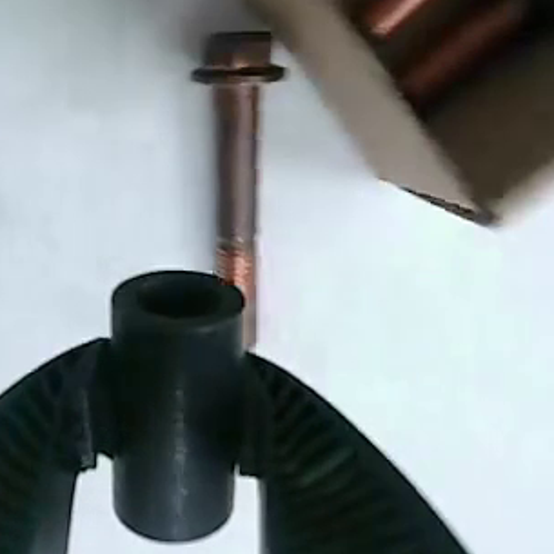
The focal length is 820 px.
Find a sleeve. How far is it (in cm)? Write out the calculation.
Pixel: (175, 366)
Edge pixels: (166, 542), (179, 271)
Span in the image = √((179 − 166)² + (542 − 271)²) = 271 px
Real span ≈ 4.4 cm
Depth = focal length × real span ÷ span in the image = 820 × 4.4 ÷ 271 = 13.3 cm
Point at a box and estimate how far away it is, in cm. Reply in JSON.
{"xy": [349, 48], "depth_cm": 14.4}
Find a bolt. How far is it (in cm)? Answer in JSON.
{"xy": [235, 166], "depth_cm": 18.6}
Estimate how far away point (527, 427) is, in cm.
22.5
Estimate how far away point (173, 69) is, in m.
0.188
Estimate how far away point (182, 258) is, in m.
0.201
